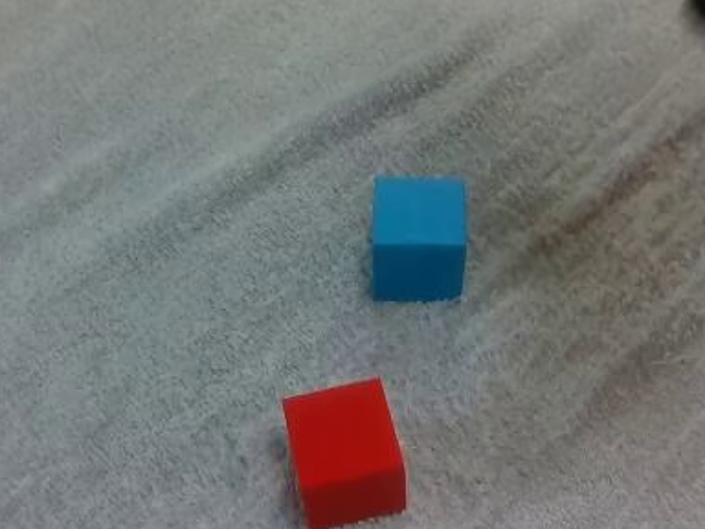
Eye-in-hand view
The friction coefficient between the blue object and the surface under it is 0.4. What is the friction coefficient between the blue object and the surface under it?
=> 0.4
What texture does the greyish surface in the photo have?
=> Fuzzy, with soft wrinkles
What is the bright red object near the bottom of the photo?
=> It is a red cube.
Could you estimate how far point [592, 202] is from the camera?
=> 50.1cm.
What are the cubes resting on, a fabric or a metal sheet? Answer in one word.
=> Fabric
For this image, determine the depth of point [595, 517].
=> 41.2cm.
